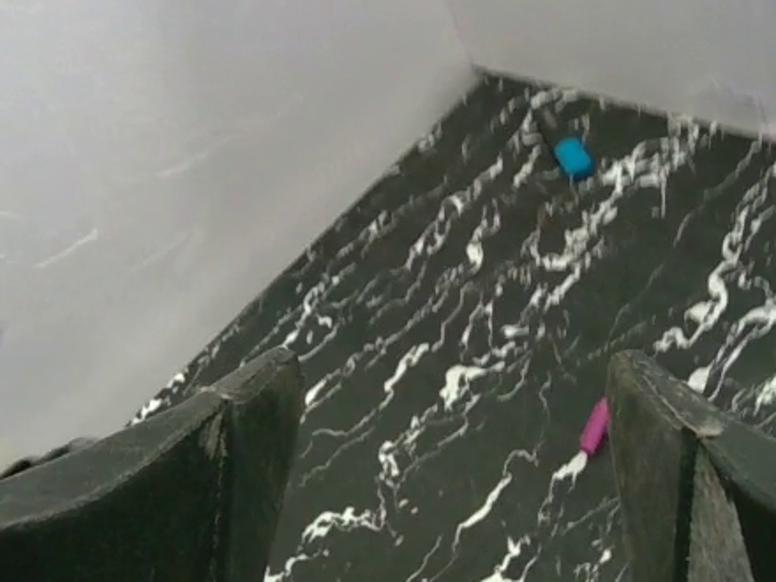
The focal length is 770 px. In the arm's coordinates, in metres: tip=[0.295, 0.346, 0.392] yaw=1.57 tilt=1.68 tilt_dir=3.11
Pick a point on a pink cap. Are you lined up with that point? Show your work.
Pink cap: pixel (589, 431)
Spot straight below the gripper: below the image
Gap right in the image ≈ -0.026 m
Gap up in the image ≈ 0.220 m
Image right, in the arm's axes = (cos(yaw), sin(yaw)) = (cos(1.57), sin(1.57)) = (0.001, 1.000)
Image up, in the arm's axes = (-sin(yaw), cos(yaw)) = (-1.000, 0.001)
Move = gap right × image right + gap up × image up = -0.026 × (0.001, 1.000) + 0.220 × (-1.000, 0.001) = (-0.220, -0.026) m
Goal = tip + move = (0.295, 0.346) + (-0.220, -0.026) = (0.075, 0.320) m
Length of the move = √((-0.220)² + (-0.026)²) = 0.222 m
Lined up (within 0.02 m)? 0.222 ≥ 0.02, so no
